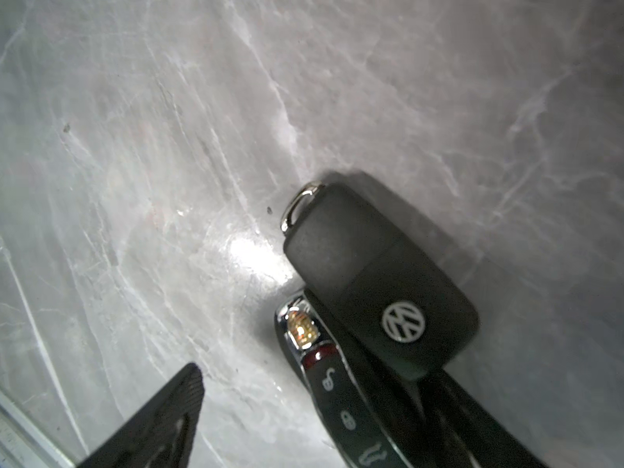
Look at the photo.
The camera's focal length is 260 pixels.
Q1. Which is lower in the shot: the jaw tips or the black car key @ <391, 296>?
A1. In the shot, the jaw tips appear lower than the black car key @ <391, 296>.

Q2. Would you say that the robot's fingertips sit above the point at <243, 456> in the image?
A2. Yes.

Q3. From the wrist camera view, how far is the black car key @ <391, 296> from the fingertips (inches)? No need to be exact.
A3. The fingertips are 2 in from the black car key @ <391, 296>.

